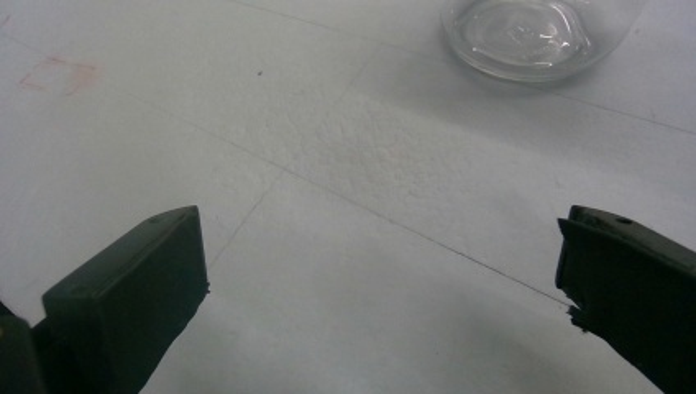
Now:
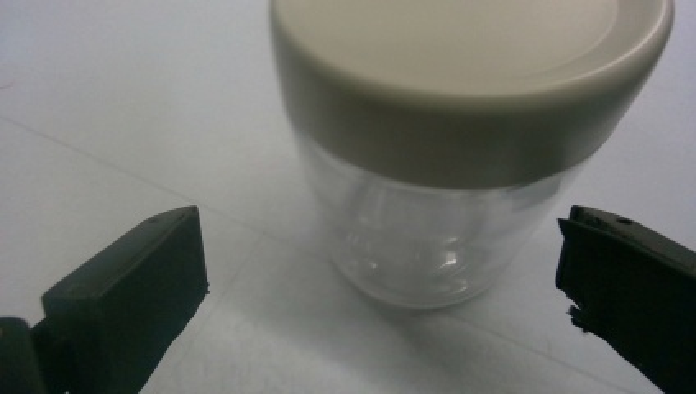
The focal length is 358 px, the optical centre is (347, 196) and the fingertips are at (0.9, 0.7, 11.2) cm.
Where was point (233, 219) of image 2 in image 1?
[350, 33]
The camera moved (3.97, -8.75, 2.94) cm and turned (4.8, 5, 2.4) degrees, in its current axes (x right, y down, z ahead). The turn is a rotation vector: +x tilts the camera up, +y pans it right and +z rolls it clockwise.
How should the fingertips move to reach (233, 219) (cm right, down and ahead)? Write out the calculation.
Same point in image 1: (350, 33)
Lens distortion: small
With the camera's turn undone = (350, 33) rotated by (-4.8, -5, -2.4) degrees = (313, 68)
Disparity in y = 68 - 219 = -151 px
Pixels from centre = 68 - 196 = -128 px
Depth = (focal length * move down - pixels from centre * move ahead) / disparity = (358 * (-8.75) - (-128) * 2.94) / (-151) = (-3132.5 - (-376.32)) / (-151) = -2756.18 / (-151) = 18.3 cm
Right of the camera = (x - centre x) * depth / focal length = (233 - 347) * 18.3 / 358 = -5.8 cm
Down from the camera = (y - centre y) * depth / focal length = (219 - 196) * 18.3 / 358 = 1.2 cm
From the fingertips = (right, down, depth) - fingertips = (-5.8, 1.2, 18.3) - (0.9, 0.7, 11.2) = (-6.7, 0.5, 7.1) cm
Between the fingers? no
